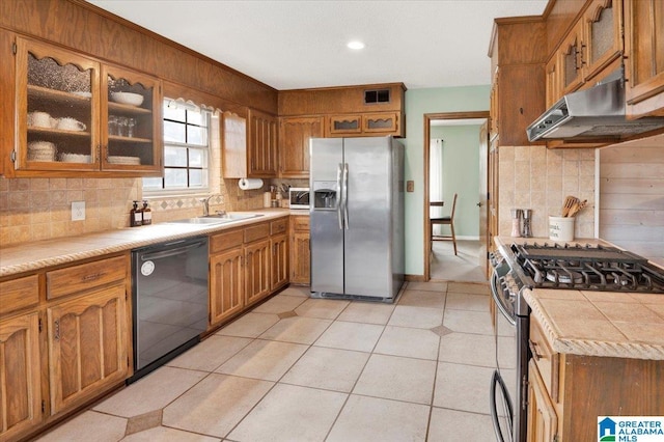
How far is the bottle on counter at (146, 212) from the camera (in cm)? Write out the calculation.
Endpoints: (145, 200), (147, 225)
Actual span ≈ 20.1 cm
Span in pixels = √((147 - 145)² + (225 - 200)²) = 25 px
Focal length ≈ 430 px
Depth = focal length × actual span / span in pixels = 430 × 20.1 / 25 = 345.7 cm
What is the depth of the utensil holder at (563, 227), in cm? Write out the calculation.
Endpoints: (561, 216), (561, 242)
Actual span ≈ 16.7 cm
Span in pixels = 242 - 216 = 26 px
Depth = focal length × actual span / span in pixels = 430 × 16.7 / 26 = 276.2 cm
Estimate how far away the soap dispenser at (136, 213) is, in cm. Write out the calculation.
Endpoints: (136, 200), (136, 226)
Actual span ≈ 20.2 cm
Span in pixels = 226 - 200 = 26 px
Depth = focal length × actual span / span in pixels = 430 × 20.2 / 26 = 334.1 cm
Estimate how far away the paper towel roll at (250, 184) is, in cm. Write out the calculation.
Endpoints: (237, 184), (263, 184)
Actual span ≈ 28.9 cm
Span in pixels = 263 - 237 = 26 px
Depth = focal length × actual span / span in pixels = 430 × 28.9 / 26 = 478.0 cm
